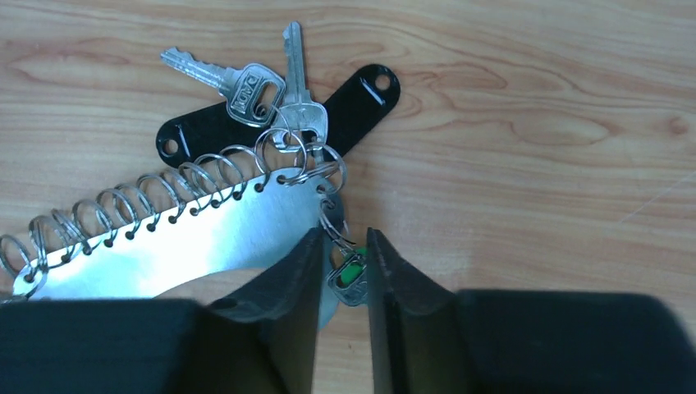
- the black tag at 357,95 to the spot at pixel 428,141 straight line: 1.4 inches.
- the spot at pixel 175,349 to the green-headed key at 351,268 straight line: 5.1 inches.
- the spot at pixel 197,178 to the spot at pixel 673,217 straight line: 8.6 inches.
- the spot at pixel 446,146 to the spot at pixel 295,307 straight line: 4.1 inches.
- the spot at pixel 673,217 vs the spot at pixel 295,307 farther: The spot at pixel 673,217.
